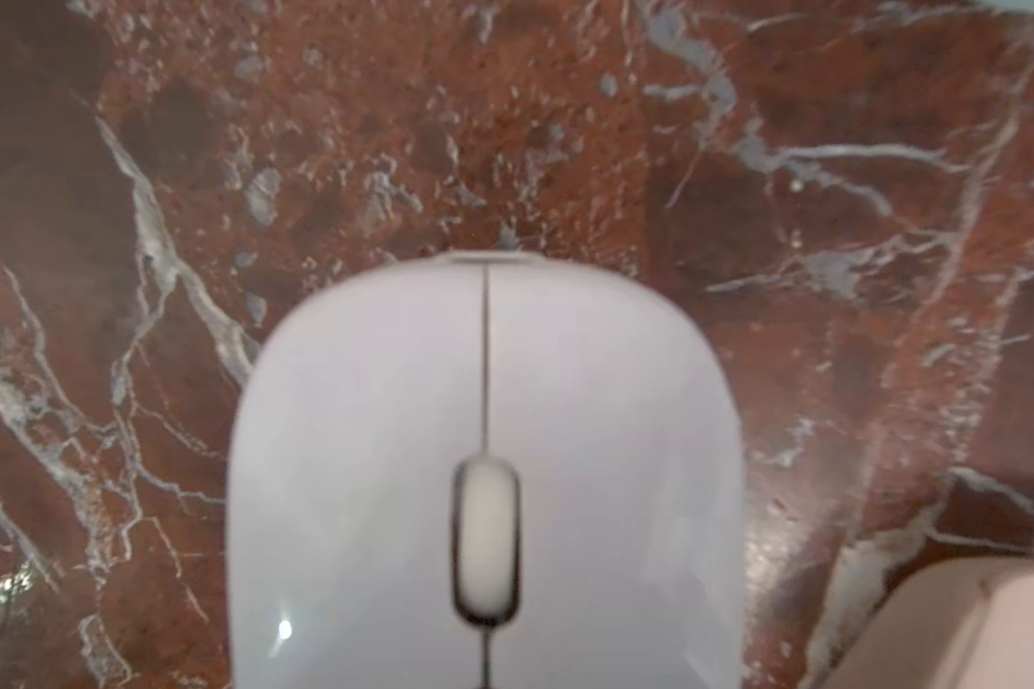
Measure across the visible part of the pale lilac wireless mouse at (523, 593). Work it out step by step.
Actual size ≈ 5.3 cm
Edges: (228, 596), (741, 591)
Size in the image = sqrt((741 - 228)^2 + (596 - 591)^2) = 513 px
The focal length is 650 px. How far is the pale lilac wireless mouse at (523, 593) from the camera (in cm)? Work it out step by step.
Distance = focal length * actual size / size in the image = 650 * 5.3 / 513 = 6.7 cm
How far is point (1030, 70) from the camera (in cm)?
9.9
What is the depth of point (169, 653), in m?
0.138
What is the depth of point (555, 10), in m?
0.102
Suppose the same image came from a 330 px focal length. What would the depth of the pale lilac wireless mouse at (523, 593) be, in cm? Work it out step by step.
Distance = focal length * actual size / size in the image = 330 * 5.3 / 513 = 3.4 cm
